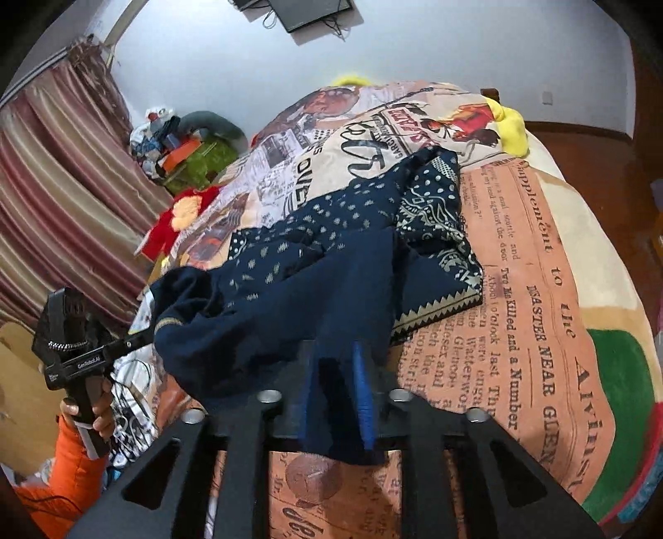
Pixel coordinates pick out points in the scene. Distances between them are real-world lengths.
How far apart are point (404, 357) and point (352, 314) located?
45mm

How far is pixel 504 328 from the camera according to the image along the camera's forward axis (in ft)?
0.485

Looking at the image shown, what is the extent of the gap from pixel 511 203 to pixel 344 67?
1.474 metres

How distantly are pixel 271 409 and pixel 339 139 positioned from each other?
0.482m

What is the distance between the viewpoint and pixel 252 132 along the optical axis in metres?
1.572

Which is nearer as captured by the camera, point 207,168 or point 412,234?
point 412,234

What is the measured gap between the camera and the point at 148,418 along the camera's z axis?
52.5 cm

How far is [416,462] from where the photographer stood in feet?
0.162

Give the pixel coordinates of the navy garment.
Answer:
(332, 257)

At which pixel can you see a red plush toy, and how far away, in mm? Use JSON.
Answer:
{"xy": [182, 216], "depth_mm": 705}

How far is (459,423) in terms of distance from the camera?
6.5 cm

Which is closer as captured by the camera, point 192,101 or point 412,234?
point 412,234

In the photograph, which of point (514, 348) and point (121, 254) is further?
point (121, 254)

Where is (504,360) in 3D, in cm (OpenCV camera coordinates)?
(10.5, 5.0, 12.6)

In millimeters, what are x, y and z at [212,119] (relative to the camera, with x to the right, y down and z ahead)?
(-848, -1108, 1365)

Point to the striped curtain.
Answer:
[62,187]

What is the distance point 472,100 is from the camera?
41.7 centimetres

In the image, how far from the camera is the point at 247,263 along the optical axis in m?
0.240

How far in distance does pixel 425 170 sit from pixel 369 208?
0.119m

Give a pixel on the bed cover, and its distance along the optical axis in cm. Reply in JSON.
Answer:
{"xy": [518, 290], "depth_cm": 17.4}

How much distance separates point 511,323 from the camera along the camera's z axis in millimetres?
150

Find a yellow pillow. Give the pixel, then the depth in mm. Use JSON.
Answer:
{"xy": [512, 125], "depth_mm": 351}
